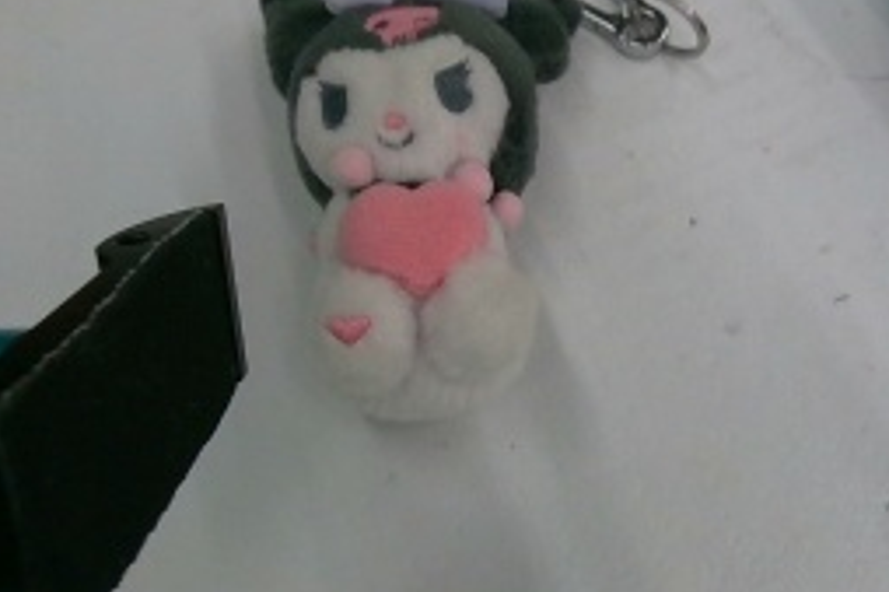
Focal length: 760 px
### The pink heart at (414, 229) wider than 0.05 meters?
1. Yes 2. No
2

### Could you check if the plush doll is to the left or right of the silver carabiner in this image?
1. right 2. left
2

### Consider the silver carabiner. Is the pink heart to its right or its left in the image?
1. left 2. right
1

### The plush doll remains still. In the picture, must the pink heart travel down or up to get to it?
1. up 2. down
1

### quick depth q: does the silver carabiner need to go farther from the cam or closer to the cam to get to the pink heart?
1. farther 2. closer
2

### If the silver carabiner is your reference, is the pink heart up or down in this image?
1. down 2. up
1

